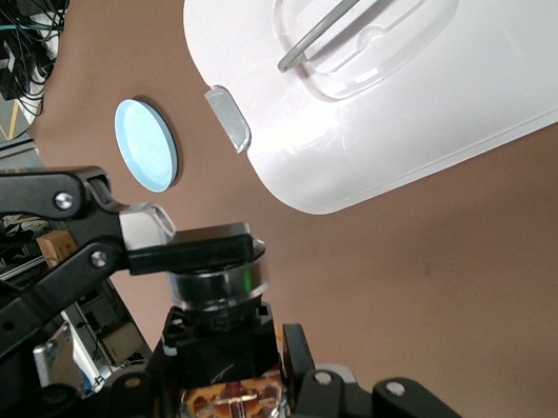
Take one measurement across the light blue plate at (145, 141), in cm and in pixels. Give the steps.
True size ≈ 18.2 cm
Edge pixels: (131, 100), (162, 191)
Apparent size = sqrt((162 - 131)^2 + (191 - 100)^2) = 96 px
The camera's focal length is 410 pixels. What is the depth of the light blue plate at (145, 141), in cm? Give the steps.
Depth = focal length * true size / apparent size = 410 * 18.2 / 96 = 77.7 cm
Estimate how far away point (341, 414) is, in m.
0.102
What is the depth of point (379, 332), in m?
0.575
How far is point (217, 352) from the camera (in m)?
0.131
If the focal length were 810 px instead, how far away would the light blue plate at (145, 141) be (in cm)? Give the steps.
Depth = focal length * true size / apparent size = 810 * 18.2 / 96 = 153.6 cm
